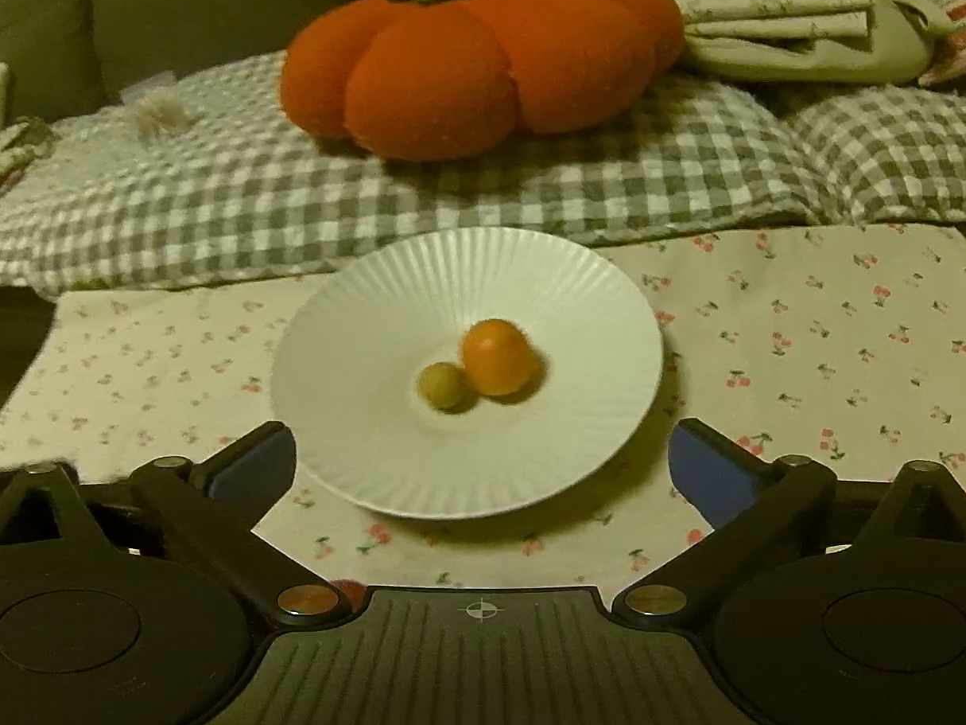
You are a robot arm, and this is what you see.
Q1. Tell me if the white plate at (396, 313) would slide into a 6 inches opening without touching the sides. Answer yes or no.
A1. No

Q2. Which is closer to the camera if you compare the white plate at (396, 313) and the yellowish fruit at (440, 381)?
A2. yellowish fruit

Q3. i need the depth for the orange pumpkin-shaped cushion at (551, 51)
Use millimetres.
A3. 399

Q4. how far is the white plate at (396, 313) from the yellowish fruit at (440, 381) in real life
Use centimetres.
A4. 7.1

